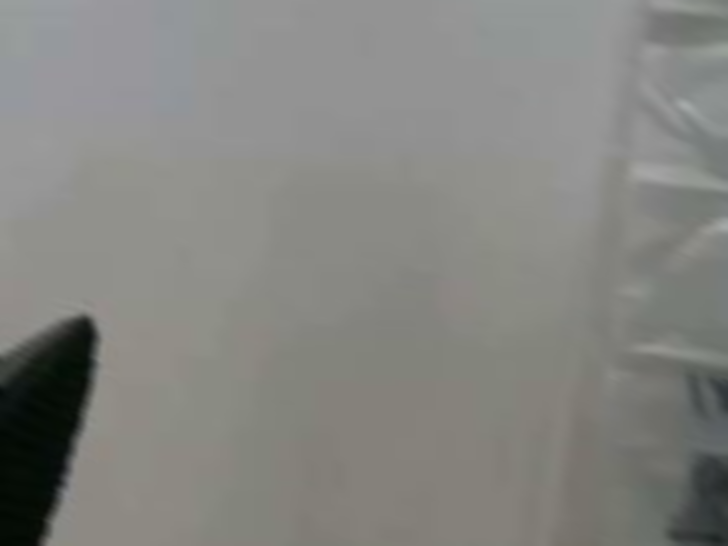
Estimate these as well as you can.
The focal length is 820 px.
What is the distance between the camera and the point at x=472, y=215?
About 48.0 cm.
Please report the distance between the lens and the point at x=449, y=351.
Somewhere near 49.1 cm.
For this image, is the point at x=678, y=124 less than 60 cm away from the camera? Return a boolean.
True
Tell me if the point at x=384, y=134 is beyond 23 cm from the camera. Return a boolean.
True
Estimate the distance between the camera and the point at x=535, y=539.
Looks like 51.1 cm.
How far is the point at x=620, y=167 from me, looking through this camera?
46.9 cm or so.
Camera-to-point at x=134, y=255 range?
That's 47.4 cm.
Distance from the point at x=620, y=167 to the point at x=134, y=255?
28.0 cm or so.
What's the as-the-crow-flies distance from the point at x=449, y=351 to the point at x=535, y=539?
The distance is about 10.9 cm.
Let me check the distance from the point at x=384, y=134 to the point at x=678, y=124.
I get 16.4 cm.
